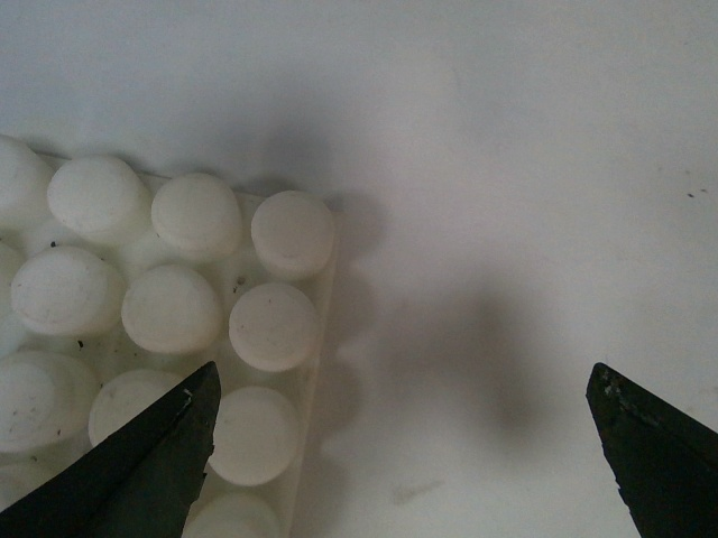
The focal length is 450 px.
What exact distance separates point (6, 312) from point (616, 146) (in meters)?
0.252

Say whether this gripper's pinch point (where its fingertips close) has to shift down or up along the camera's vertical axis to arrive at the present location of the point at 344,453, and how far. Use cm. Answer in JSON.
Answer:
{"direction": "down", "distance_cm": 3.9}

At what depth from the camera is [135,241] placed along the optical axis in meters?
0.166

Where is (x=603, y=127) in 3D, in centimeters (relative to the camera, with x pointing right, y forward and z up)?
(11.0, 20.0, 6.7)

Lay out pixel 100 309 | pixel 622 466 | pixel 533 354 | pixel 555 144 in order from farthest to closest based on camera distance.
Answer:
pixel 555 144, pixel 533 354, pixel 100 309, pixel 622 466

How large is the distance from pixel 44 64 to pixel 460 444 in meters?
0.228

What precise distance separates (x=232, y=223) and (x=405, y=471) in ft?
0.342

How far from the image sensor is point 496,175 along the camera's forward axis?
0.190 m

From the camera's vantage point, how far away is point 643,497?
0.083m

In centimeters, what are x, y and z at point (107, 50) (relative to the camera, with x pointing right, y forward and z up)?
(-11.0, 19.2, 9.7)

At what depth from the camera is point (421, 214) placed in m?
0.182

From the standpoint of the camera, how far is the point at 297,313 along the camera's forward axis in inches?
5.51

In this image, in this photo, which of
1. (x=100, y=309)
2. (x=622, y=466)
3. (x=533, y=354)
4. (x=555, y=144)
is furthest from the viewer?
(x=555, y=144)

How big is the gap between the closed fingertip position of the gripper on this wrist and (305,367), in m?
0.057

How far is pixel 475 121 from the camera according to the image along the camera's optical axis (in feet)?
0.646

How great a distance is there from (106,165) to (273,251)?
0.069 meters

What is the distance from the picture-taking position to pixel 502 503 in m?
0.152

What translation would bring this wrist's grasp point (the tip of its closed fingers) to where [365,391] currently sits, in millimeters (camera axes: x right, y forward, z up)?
(-6, 59, -19)

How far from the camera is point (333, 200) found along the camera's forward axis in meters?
0.181

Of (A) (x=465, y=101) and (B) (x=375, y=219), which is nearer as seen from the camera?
(B) (x=375, y=219)

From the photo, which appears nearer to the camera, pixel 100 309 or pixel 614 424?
pixel 614 424

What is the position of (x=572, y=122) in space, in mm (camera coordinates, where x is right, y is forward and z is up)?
(96, 200, 69)

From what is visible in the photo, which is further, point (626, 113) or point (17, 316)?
point (626, 113)

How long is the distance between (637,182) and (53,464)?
24.2cm

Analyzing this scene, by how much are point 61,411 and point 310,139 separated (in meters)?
0.132

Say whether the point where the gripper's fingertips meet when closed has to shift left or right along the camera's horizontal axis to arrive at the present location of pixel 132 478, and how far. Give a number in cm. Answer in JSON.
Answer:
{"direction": "left", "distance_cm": 4.3}

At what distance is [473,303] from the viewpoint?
0.172 meters
